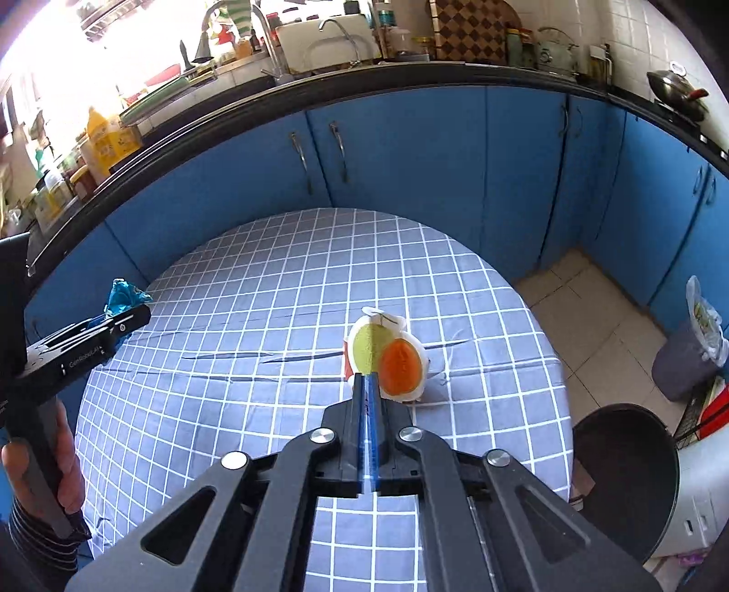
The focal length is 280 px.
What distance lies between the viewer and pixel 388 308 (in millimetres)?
246

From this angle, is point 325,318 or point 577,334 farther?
point 577,334

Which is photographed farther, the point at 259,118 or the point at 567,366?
the point at 567,366

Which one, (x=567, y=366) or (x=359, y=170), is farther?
(x=567, y=366)

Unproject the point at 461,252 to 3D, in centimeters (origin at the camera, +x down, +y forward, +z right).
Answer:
(-5.9, 27.3, 9.9)

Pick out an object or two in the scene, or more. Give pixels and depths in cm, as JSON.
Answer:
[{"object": "blue-grey cloth", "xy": [255, 282], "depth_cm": 30.3}]

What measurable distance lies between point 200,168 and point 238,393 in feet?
1.077

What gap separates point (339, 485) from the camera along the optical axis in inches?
2.41

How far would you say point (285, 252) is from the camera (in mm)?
328

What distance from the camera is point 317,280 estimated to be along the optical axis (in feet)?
0.934

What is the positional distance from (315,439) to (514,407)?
15.7 cm

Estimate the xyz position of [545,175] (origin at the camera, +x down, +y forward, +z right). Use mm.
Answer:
(-390, 621, 525)

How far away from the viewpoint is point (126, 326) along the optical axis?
0.158 metres

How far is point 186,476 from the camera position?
0.170 m

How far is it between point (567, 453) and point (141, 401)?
1.289ft

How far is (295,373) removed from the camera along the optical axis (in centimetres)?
22.0

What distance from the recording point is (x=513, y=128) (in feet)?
1.571

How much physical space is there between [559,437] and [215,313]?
34.4 cm
